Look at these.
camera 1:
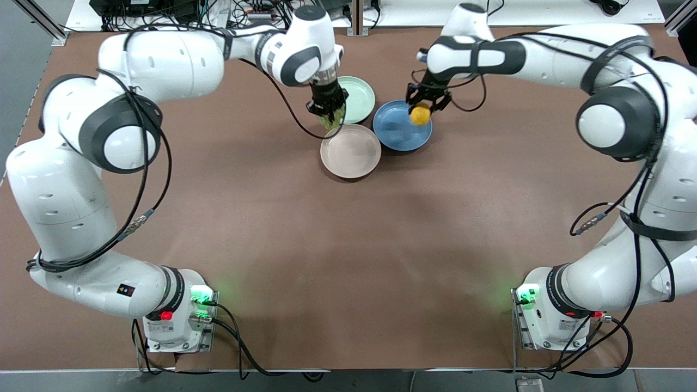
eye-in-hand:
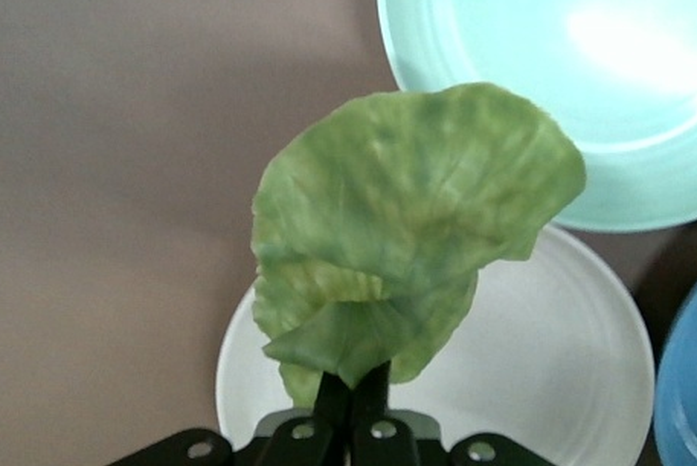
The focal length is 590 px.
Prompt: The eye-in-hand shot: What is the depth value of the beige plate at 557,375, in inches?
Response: approx. 11.1 in

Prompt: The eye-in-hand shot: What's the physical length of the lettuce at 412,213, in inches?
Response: approx. 3.6 in

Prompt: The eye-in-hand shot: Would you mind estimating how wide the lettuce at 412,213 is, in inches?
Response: approx. 2.6 in

